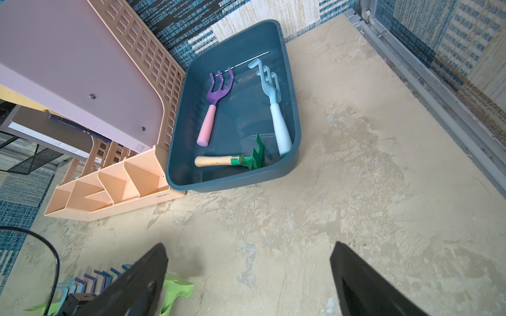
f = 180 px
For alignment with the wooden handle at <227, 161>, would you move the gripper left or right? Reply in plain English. To grasp the wooden handle at <227, 161>, the jaws have to slide left.
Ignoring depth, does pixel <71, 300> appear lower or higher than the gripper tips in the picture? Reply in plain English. In the picture, pixel <71, 300> appears lower than the gripper tips.
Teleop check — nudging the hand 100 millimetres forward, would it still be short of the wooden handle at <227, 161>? Yes
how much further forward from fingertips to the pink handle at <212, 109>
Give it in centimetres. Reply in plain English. For the fingertips to be even with the pink handle at <212, 109>, the arm must advance 37.3 centimetres.
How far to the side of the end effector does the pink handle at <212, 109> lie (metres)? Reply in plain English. In the left-right direction, the pink handle at <212, 109> is displaced from the claw by 0.096 metres left.
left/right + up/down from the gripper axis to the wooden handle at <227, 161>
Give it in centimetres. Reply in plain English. The sideways and vertical offset from the gripper's axis to the wooden handle at <227, 161> is 4.7 centimetres left and 7.3 centimetres down.
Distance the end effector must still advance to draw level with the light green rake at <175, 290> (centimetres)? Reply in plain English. In the pointing direction, the distance still to close between the jaws and the light green rake at <175, 290> is 8.8 centimetres.
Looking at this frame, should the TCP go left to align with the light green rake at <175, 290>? Yes
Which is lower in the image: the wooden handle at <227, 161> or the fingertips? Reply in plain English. The fingertips are lower in the image.
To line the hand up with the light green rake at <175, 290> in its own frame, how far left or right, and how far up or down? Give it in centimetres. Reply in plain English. Aligning the claw with the light green rake at <175, 290> in gripper coordinates takes 11.1 centimetres left and 19.1 centimetres down.
